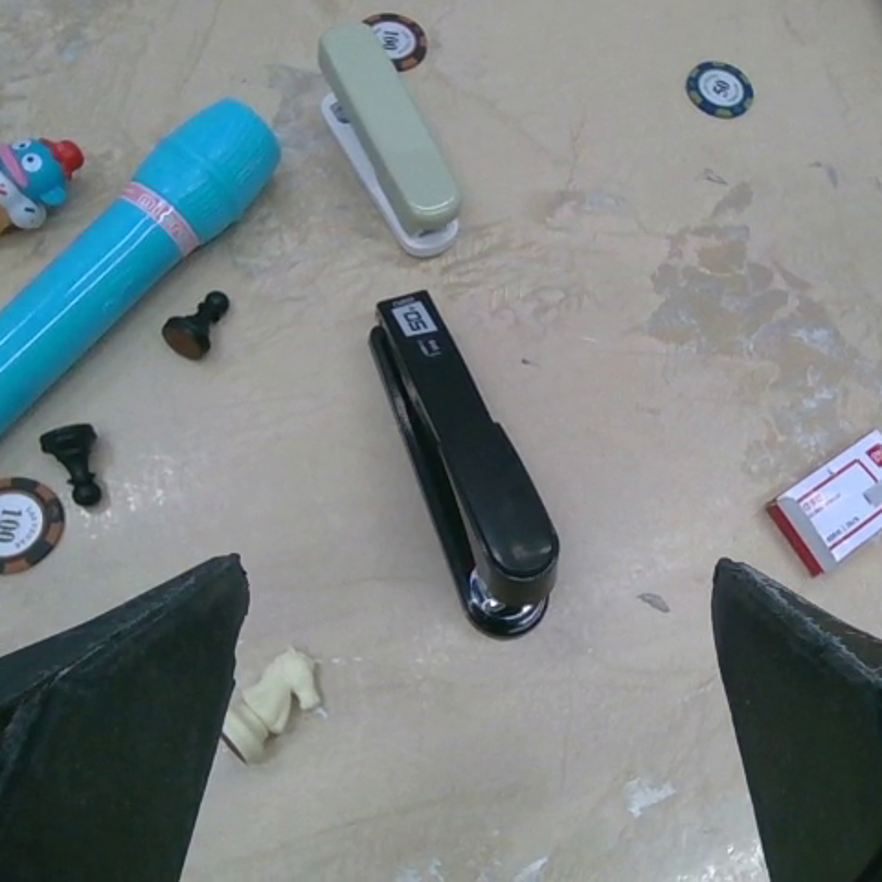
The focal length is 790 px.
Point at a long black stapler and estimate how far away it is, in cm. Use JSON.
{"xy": [465, 469], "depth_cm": 29.1}
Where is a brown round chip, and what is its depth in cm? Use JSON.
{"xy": [10, 524], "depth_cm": 31.5}
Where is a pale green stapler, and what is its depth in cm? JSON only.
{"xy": [388, 133], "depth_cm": 35.7}
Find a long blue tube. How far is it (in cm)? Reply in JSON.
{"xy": [61, 307], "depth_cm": 32.0}
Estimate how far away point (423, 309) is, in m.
0.339
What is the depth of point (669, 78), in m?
0.456
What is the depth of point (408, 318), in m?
0.335
